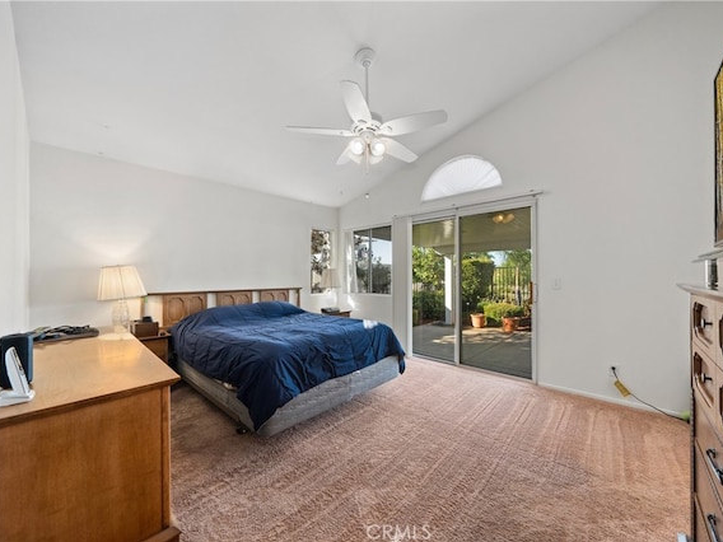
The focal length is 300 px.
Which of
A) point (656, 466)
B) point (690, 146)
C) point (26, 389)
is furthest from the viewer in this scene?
point (690, 146)

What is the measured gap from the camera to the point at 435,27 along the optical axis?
2.37m

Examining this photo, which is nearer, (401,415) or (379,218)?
(401,415)

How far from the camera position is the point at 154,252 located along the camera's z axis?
3.64m

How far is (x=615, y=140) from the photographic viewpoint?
271 cm

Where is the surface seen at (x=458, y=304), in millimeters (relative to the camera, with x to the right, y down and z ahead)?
(1316, 454, 3910)

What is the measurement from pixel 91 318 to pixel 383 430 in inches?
130

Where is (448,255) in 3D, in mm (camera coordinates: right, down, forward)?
(1232, -219, 4089)

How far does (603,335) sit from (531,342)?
0.69m

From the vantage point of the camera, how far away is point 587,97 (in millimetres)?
2870

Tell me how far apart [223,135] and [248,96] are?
2.23 ft

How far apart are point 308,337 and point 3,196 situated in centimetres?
195

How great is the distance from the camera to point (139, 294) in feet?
10.3

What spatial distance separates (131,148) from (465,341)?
14.7 feet

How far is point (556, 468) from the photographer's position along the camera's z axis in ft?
6.05

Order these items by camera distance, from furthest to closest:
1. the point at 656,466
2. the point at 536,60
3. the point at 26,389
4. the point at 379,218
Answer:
the point at 379,218, the point at 536,60, the point at 656,466, the point at 26,389

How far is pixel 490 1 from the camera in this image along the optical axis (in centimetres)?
223

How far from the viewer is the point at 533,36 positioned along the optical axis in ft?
8.50

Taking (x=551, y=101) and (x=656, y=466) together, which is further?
(x=551, y=101)

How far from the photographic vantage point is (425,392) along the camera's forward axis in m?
3.07

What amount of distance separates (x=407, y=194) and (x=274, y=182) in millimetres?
1965

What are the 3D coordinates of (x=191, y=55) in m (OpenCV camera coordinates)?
(-1.23, -1.57, 2.21)

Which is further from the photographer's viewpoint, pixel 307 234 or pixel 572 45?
pixel 307 234
